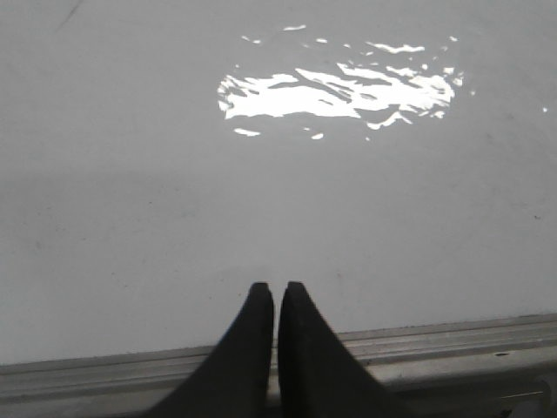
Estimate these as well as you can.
Give me the depth of the metal ledge at 452,344. Report lengths in cm. Just the number. Answer: 16.2
Can you tell how far the whiteboard at 262,219 is from the camera? Report lengths in cm. Just the number. Answer: 18.0
what depth is pixel 114,234 at
Report lengths in cm. Just the number. Answer: 17.0
Tell me how far into the scene pixel 9,240 sits, measured from the camera. Report lengths in cm. Just the number. Answer: 16.6
How far off is pixel 127,167 from whoever took this picture? Report lengths in cm. Just the number. Answer: 17.9
